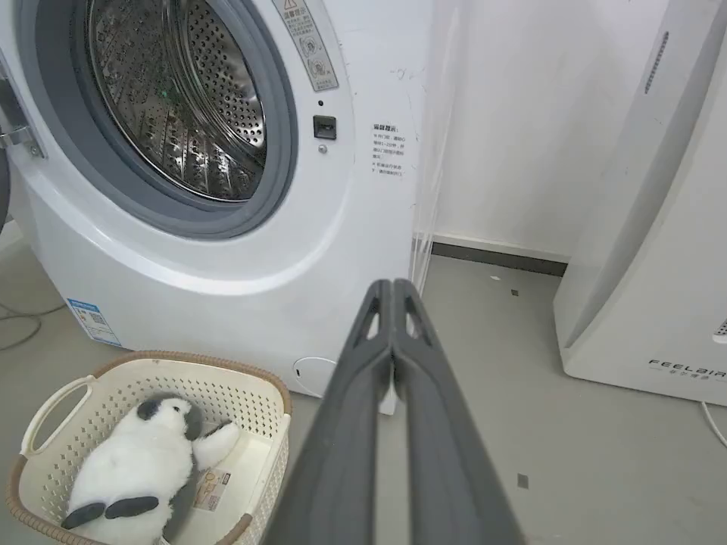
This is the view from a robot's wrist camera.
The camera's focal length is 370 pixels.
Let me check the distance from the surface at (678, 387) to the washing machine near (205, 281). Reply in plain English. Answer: The surface at (678, 387) and the washing machine near (205, 281) are 31.9 in apart.
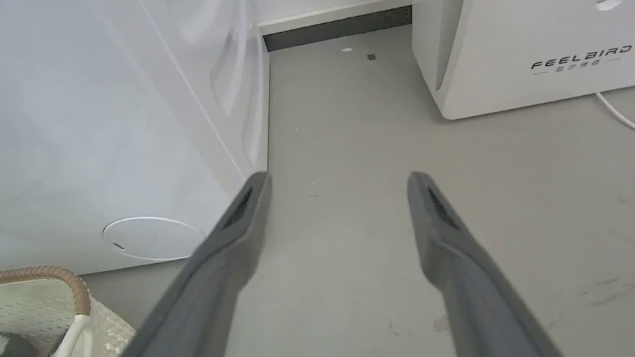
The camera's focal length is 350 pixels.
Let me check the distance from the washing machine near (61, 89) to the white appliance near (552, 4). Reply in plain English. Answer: The washing machine near (61, 89) and the white appliance near (552, 4) are 19.7 in apart.
